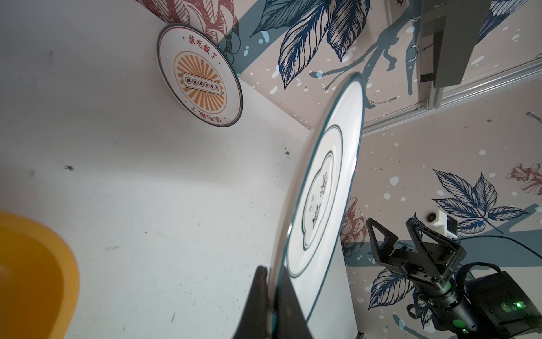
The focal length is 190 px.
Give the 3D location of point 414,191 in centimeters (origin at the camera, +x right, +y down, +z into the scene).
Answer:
(52.2, 8.7, 68.6)

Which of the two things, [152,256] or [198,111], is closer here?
[152,256]

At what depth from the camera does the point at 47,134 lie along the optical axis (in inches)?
7.04

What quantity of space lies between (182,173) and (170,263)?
0.114 metres

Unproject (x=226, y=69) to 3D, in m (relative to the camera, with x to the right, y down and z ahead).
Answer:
(-0.094, -0.194, 0.411)

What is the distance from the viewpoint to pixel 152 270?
22.3 centimetres

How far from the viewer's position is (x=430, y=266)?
28.6 centimetres

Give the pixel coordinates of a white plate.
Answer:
[323,190]

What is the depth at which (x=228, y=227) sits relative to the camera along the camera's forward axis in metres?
0.328

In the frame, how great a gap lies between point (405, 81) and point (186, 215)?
699 mm

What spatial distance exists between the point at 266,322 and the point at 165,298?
8.90 inches

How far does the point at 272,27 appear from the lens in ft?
1.274

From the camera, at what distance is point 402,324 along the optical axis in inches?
25.74

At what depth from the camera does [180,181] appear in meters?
0.277

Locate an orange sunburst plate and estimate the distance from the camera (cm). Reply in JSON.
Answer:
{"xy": [201, 73], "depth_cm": 35.5}

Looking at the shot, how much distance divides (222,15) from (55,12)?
0.230 meters

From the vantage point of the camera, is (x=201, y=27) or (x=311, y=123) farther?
(x=311, y=123)

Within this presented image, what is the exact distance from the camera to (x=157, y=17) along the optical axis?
31.5 cm

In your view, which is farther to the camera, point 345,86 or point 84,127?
point 84,127
